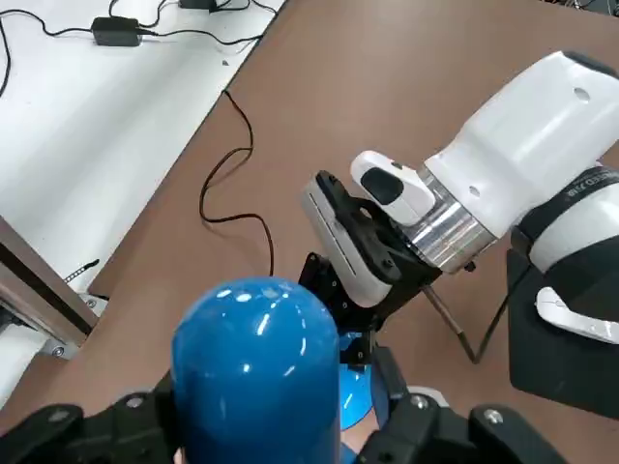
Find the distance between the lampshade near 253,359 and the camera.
Looks like 10.5 cm.
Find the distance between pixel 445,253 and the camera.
Looks like 28.9 cm.
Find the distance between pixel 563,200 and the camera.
Looks like 29.0 cm.
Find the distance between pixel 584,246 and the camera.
Looks like 27.6 cm.
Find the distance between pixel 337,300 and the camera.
Looks like 33.7 cm.
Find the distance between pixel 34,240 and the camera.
Looks like 50.1 cm.
